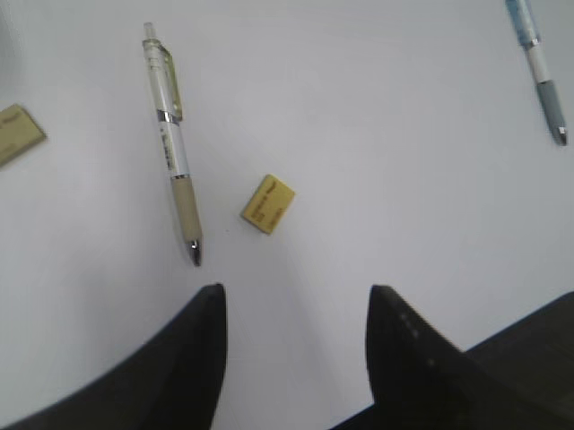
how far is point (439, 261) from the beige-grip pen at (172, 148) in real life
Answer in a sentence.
The Euclidean distance from the beige-grip pen at (172, 148) to point (439, 261) measures 20.3 cm.

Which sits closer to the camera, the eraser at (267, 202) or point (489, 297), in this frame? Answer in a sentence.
In this photo, of the eraser at (267, 202) and point (489, 297), the one closer to the camera is the eraser at (267, 202).

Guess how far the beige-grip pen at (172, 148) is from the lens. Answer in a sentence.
Measured from the camera, the beige-grip pen at (172, 148) is 25.7 cm away.

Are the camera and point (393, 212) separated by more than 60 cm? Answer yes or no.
no

